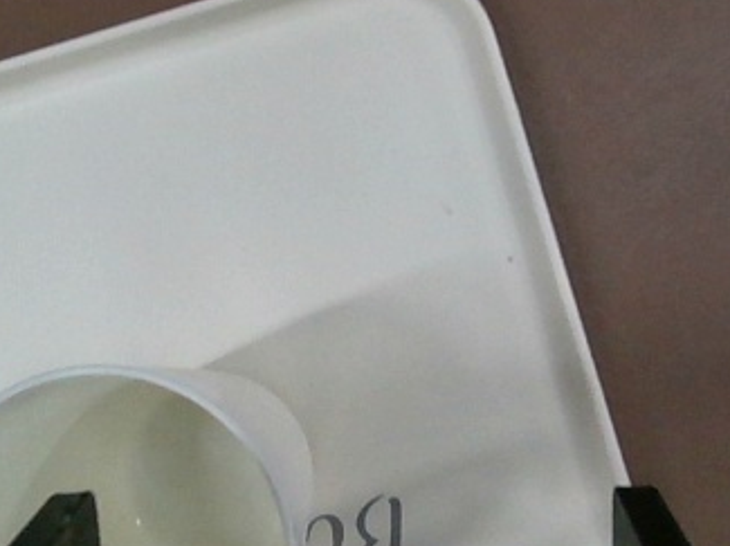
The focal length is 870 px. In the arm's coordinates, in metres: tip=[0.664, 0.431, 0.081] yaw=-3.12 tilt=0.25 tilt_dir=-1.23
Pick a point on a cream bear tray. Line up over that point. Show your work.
Cream bear tray: at (268, 183)
Going straight down, the gripper lands at: (394, 432)
Offset right in the picture ≈ -0.035 m
Offset up in the picture ≈ 0.071 m
Picture right, in the arm's axes = (cos(yaw), sin(yaw)) = (cos(-3.12), sin(-3.12)) = (-1.000, -0.022)
Picture up, in the arm's axes = (-sin(yaw), cos(yaw)) = (0.022, -1.000)
Move = offset right × picture right + offset up × picture up = -0.035 × (-1.000, -0.022) + 0.071 × (0.022, -1.000) = (0.037, -0.070) m
New position = tip + move = (0.664, 0.431) + (0.037, -0.070) = (0.701, 0.361) m
Length of the move = √(0.037² + (-0.070)²) = 0.079 m
Lined up before moving (within 0.02 m)? 0.079 ≥ 0.02, so no
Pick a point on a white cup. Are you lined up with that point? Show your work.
White cup: at (194, 461)
Going straight down, the gripper lands at: (394, 432)
Offset right in the picture ≈ -0.056 m
Offset up in the picture ≈ -0.008 m
Picture right, in the arm's axes = (cos(yaw), sin(yaw)) = (cos(-3.12), sin(-3.12)) = (-1.000, -0.022)
Picture up, in the arm's axes = (-sin(yaw), cos(yaw)) = (0.022, -1.000)
Move = offset right × picture right + offset up × picture up = -0.056 × (-1.000, -0.022) + (-0.008) × (0.022, -1.000) = (0.056, 0.009) m
New position = tip + move = (0.664, 0.431) + (0.056, 0.009) = (0.720, 0.440) m
Length of the move = √(0.056² + 0.009²) = 0.057 m
Lined up (within 0.02 m)? 0.057 ≥ 0.02, so no
